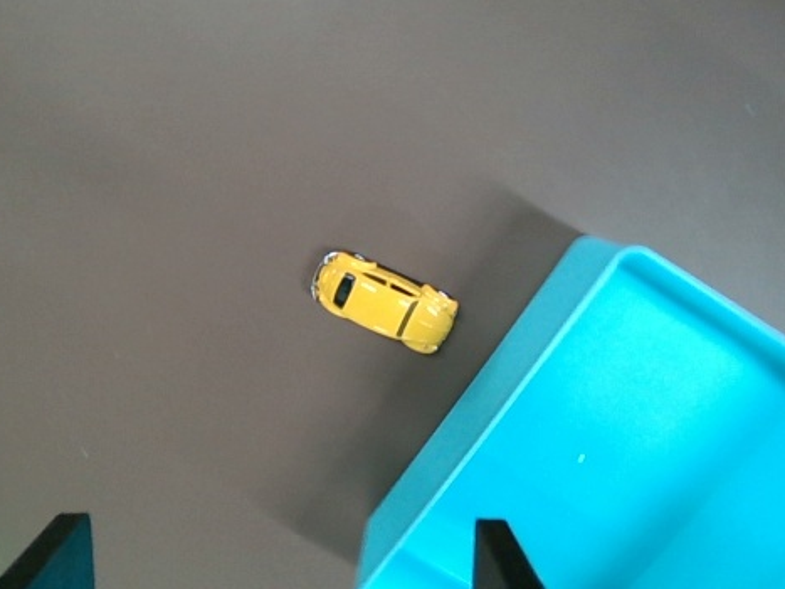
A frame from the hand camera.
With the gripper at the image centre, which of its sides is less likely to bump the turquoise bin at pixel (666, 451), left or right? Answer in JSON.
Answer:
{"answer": "left"}
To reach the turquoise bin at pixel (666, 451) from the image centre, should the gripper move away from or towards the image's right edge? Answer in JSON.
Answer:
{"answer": "towards"}
